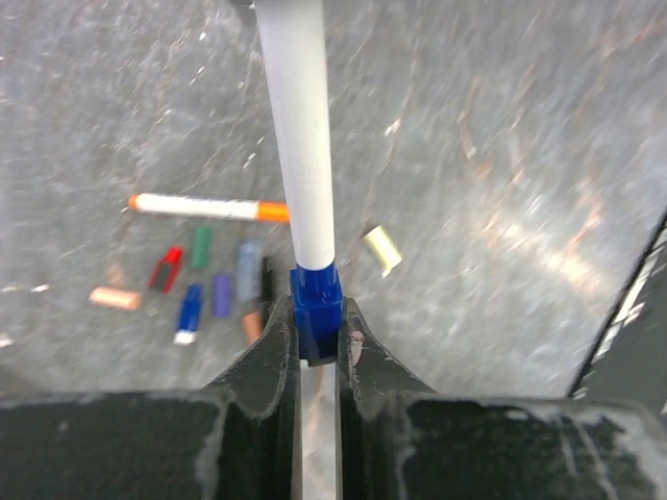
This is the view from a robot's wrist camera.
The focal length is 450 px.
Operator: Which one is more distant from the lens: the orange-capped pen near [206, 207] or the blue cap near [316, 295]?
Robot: Between the blue cap near [316, 295] and the orange-capped pen near [206, 207], the one that lies farther from the camera is the orange-capped pen.
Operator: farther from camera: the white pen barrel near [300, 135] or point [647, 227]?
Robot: Comparing point [647, 227] and the white pen barrel near [300, 135], the more distant object is point [647, 227].
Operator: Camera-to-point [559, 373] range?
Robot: From the lens, point [559, 373] is about 334 mm away.
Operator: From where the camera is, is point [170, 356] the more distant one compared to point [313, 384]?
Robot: yes
